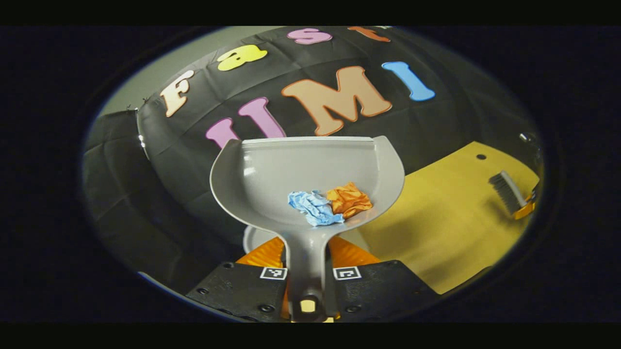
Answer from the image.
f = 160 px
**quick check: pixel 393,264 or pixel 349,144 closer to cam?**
pixel 393,264

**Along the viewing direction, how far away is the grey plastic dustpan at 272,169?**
171 mm

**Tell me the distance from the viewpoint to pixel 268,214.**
151 mm

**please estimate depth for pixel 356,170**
169 mm

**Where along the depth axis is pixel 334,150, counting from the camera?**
177 mm

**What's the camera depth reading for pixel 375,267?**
64 mm

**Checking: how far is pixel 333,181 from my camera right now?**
165 mm

